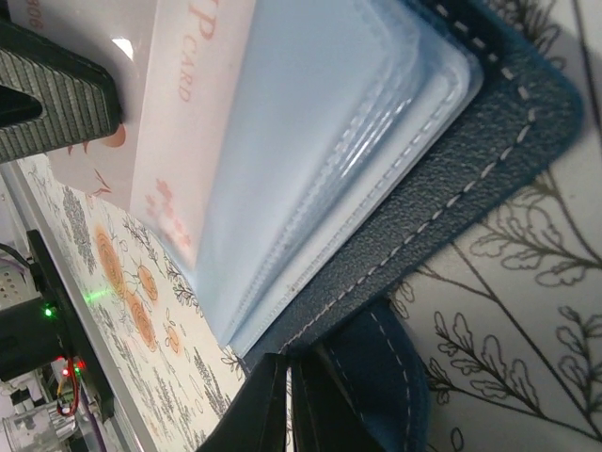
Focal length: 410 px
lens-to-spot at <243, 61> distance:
70 mm.
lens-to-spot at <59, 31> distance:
85 mm.
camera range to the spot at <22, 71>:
81 mm.
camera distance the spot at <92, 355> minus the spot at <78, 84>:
252 mm.
